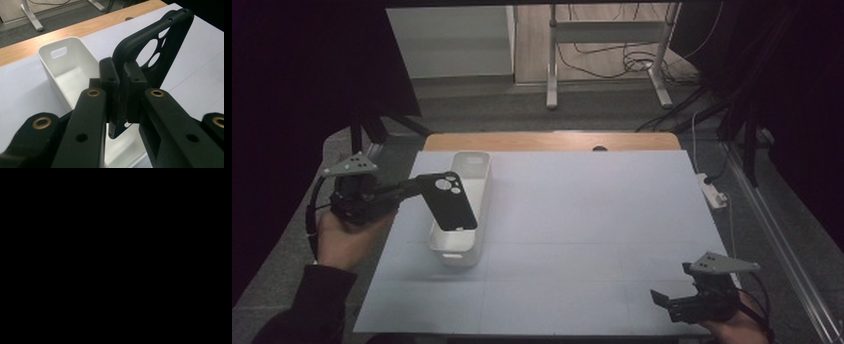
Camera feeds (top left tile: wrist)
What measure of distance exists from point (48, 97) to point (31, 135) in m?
0.31

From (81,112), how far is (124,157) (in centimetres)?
26.1

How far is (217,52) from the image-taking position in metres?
0.53

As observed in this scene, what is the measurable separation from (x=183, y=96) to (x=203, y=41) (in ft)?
0.92

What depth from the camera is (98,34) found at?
1.647 feet

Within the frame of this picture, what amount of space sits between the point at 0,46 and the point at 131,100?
1.59 meters

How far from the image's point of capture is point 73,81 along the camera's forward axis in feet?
1.24

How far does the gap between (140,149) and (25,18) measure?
1793mm

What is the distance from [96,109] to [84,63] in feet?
1.03

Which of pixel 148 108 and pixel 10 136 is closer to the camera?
pixel 148 108

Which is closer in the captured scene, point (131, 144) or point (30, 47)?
point (131, 144)

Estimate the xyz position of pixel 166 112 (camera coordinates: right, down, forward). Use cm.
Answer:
(2.3, 1.2, 6.6)

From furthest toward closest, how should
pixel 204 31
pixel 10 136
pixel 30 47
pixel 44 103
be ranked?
pixel 204 31
pixel 30 47
pixel 44 103
pixel 10 136

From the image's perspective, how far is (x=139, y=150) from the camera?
0.991ft

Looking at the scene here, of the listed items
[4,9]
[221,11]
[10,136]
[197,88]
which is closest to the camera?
[10,136]

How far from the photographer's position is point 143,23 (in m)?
0.57

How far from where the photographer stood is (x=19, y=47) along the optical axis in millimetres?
455

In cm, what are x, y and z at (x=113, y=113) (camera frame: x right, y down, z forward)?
(0.1, 1.8, 9.3)

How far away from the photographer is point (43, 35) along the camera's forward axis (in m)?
0.50

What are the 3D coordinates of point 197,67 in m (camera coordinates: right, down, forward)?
(0.258, -0.050, 0.469)

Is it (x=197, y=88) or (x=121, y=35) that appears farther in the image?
(x=121, y=35)

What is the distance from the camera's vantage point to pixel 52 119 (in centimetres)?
6.4

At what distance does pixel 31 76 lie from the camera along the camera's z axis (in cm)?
37.3
